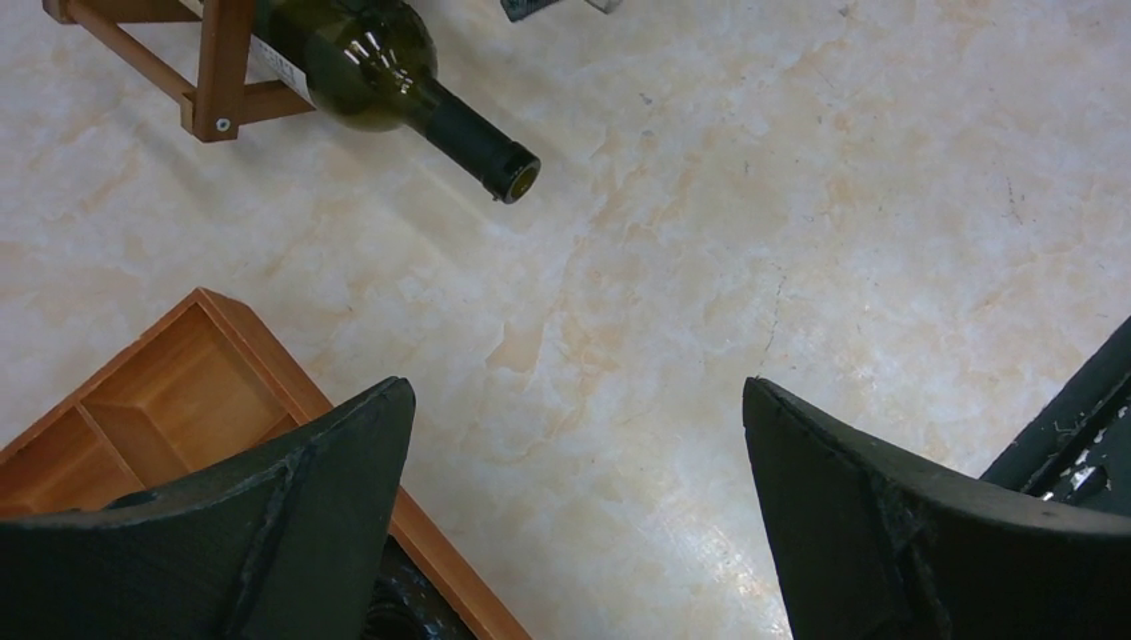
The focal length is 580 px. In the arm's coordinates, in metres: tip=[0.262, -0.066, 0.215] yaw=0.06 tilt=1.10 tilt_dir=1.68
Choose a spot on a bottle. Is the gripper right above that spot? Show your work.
Bottle: at (347, 50)
Where the gripper would land: (609, 429)
Gap right in the image ≈ -0.124 m
Gap up in the image ≈ 0.182 m
Image right, in the arm's axes = (cos(yaw), sin(yaw)) = (cos(0.06), sin(0.06)) = (0.998, 0.060)
Image up, in the arm's axes = (-sin(yaw), cos(yaw)) = (-0.060, 0.998)
Move = gap right * image right + gap up * image up = -0.124 * (0.998, 0.060) + 0.182 * (-0.060, 0.998) = (-0.135, 0.174) m
New position = tip + move = (0.262, -0.066) + (-0.135, 0.174) = (0.127, 0.108) m
Distance to move = sqrt((-0.135)^2 + 0.174^2) = 0.220 m
Lined up (within 0.02 m)? 0.220 >= 0.02, so no
